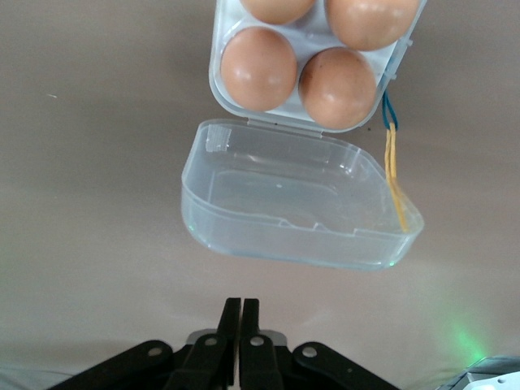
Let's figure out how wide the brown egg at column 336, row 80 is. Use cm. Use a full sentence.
Width-wise, the brown egg at column 336, row 80 comes in at 4.0 centimeters.
